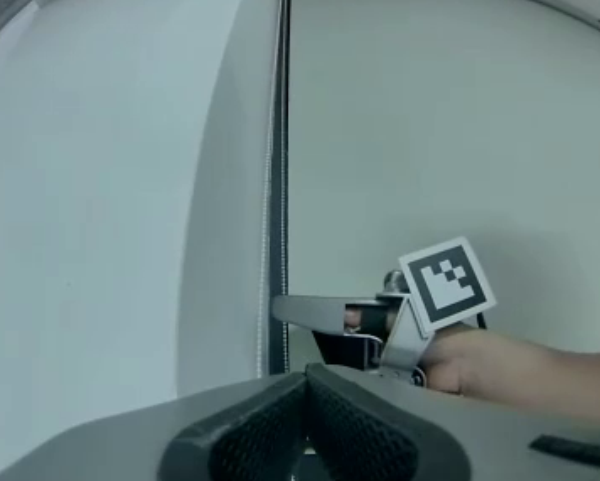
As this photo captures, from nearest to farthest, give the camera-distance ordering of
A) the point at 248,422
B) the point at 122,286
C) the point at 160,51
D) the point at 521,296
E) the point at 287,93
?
1. the point at 248,422
2. the point at 122,286
3. the point at 160,51
4. the point at 521,296
5. the point at 287,93

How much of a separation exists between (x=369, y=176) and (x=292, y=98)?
0.715 ft

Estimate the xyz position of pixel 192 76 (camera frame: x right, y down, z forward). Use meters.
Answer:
(-0.099, -0.151, 0.202)

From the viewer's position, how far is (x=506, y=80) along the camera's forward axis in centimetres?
43.5

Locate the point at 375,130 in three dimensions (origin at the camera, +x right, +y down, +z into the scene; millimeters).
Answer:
(128, -189, 408)

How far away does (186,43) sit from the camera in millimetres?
223

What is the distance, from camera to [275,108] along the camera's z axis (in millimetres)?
441

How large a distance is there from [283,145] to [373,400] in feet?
1.328

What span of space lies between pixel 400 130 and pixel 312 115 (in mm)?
156

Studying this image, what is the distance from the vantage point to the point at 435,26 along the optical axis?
20.07 inches

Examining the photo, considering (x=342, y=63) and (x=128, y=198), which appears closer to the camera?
(x=128, y=198)

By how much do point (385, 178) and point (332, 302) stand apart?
241mm

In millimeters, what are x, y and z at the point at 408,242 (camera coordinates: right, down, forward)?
(155, 2, 346)

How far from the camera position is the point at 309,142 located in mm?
411

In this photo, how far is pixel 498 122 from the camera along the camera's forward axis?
397mm

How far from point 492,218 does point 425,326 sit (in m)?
0.287

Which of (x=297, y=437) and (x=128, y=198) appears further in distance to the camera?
(x=128, y=198)

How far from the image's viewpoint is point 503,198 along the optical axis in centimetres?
35.1

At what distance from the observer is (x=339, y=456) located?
3.05 inches

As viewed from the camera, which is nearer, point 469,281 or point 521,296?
point 469,281

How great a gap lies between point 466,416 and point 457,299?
0.143m

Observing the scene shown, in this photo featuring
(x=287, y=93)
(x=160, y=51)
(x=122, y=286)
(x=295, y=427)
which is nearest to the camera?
(x=295, y=427)

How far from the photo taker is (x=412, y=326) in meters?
0.182
